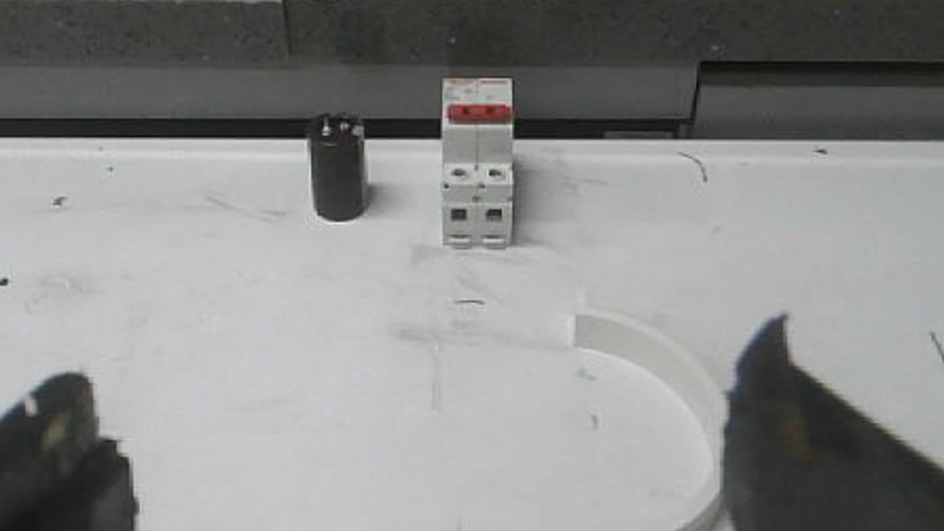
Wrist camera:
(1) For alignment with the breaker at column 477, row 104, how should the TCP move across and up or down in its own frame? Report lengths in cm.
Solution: 3.3 cm right, 8.4 cm down.
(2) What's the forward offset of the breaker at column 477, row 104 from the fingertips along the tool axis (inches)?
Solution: Approximately 15.2 in.
